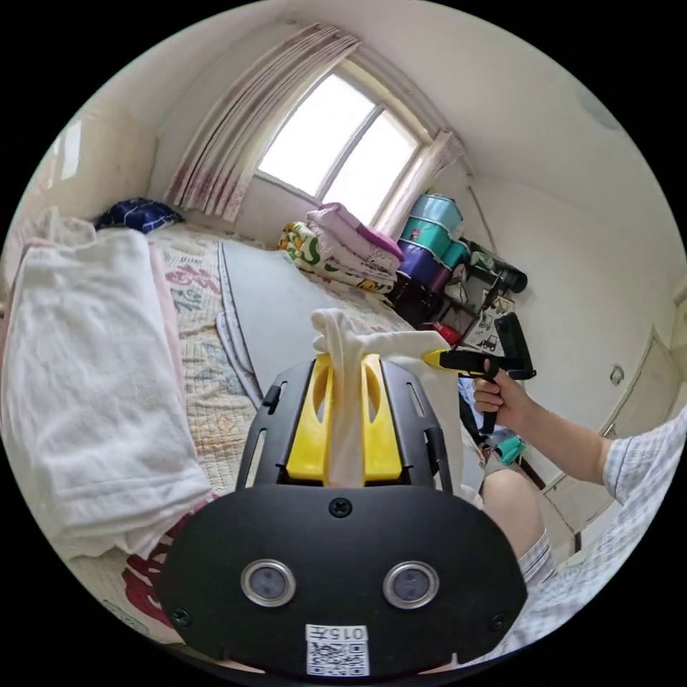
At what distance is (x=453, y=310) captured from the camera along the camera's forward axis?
8.445 feet

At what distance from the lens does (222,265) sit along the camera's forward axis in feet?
2.449

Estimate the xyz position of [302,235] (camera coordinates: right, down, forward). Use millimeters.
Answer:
(-319, -856, 1346)

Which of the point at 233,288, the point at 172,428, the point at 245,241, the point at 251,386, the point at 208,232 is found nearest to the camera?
the point at 172,428

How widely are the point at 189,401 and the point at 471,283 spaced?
9.822ft

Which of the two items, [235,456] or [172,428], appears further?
[235,456]

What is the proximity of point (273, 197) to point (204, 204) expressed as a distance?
25.04 inches

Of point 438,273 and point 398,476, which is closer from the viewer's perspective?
point 398,476

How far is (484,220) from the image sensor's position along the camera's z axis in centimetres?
215.9

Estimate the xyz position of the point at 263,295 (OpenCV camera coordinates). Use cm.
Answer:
(-29.5, -20.0, 68.0)

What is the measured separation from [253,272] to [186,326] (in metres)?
0.543

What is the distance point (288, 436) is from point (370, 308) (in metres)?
1.410

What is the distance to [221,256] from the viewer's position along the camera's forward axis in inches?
33.02

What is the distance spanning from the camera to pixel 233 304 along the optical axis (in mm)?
536

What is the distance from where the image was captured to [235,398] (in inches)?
12.85

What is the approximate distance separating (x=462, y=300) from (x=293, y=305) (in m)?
2.168

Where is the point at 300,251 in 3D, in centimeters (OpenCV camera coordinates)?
(-32.6, -73.0, 136.5)

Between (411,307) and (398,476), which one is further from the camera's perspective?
(411,307)

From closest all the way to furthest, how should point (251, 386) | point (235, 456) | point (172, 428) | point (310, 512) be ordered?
point (310, 512)
point (172, 428)
point (235, 456)
point (251, 386)

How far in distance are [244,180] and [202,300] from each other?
4.809 ft

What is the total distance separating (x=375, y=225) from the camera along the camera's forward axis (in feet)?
7.671

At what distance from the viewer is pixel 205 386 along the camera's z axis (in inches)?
12.07

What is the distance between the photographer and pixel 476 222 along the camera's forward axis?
2257 mm
